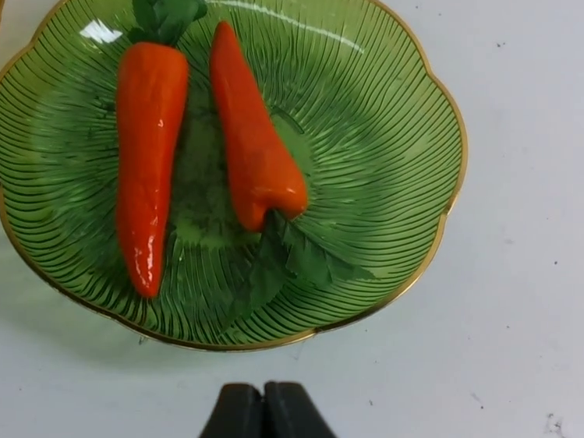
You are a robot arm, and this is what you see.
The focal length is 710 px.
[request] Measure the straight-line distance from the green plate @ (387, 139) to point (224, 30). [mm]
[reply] 118 mm
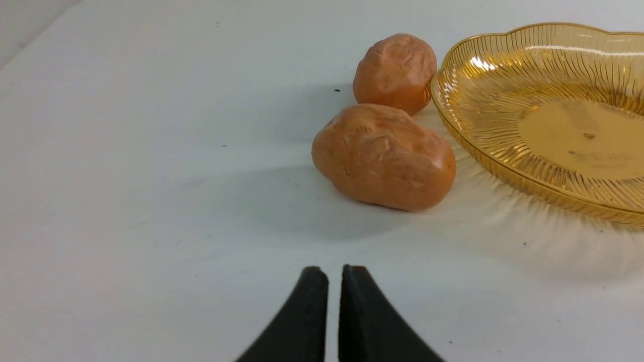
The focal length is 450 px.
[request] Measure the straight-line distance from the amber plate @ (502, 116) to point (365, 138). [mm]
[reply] 163 mm
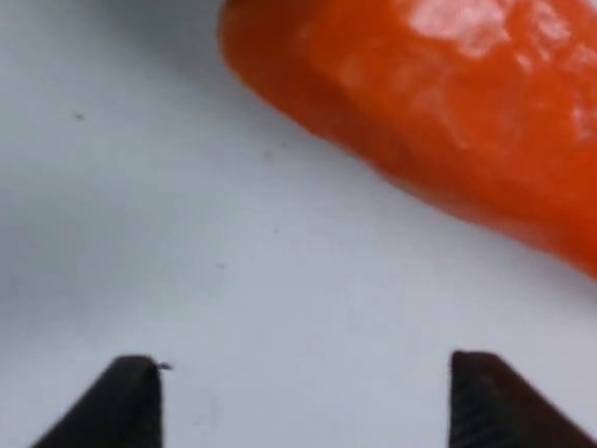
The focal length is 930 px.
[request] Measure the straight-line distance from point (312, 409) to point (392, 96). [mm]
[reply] 92 mm
